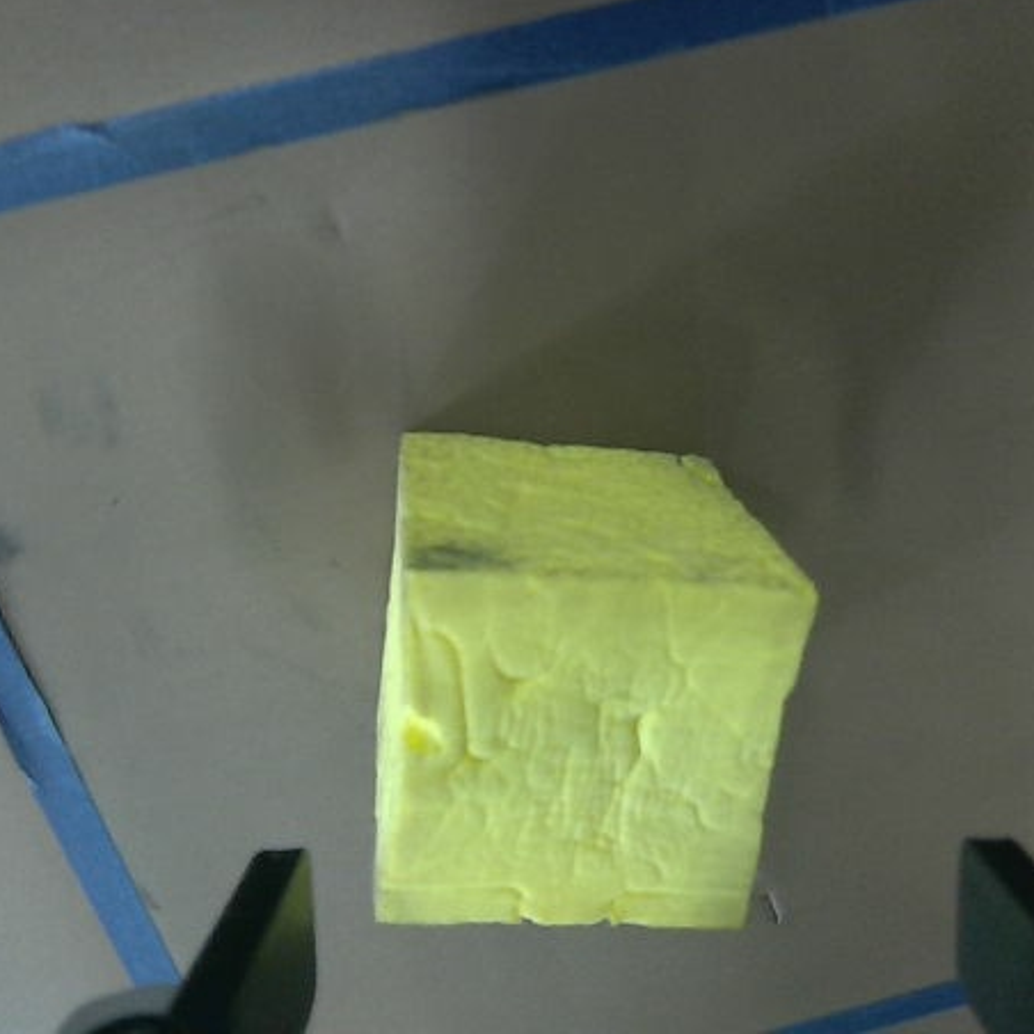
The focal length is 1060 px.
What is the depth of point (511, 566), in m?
0.146
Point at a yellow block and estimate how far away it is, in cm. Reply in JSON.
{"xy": [584, 717], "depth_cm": 15.3}
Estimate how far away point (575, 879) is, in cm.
16.3
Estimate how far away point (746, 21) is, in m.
0.177
